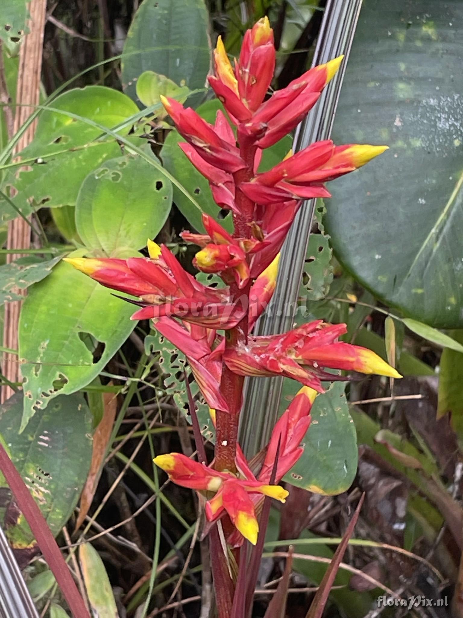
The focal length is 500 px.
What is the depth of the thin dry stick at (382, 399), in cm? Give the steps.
Edge pixels: (351, 402), (423, 395)
Physical span ≈ 8.7 cm
Apparent span = sqrt((423 - 351)^2 + (402 - 395)^2) = 72 px
Depth = focal length * physical span / apparent span = 500 * 8.7 / 72 = 60.4 cm
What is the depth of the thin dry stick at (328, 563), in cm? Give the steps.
Edge pixels: (262, 553), (397, 596)
Physical span ≈ 15.8 cm
Apparent span = sqrt((397 - 262)^2 + (596 - 553)^2) = 142 px
Depth = focal length * physical span / apparent span = 500 * 15.8 / 142 = 55.6 cm
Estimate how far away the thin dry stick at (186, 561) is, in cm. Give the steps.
Edge pixels: (200, 516), (170, 603)
Physical span ≈ 10.6 cm
Apparent span = sqrt((200 - 170)^2 + (603 - 516)^2) = 92 px
Depth = focal length * physical span / apparent span = 500 * 10.6 / 92 = 57.6 cm
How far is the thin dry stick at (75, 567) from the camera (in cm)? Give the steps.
Edge pixels: (65, 526), (91, 617)
Physical span ≈ 10.7 cm
Apparent span = sqrt((91 - 65)^2 + (617 - 526)^2) = 95 px
Depth = focal length * physical span / apparent span = 500 * 10.7 / 95 = 56.3 cm
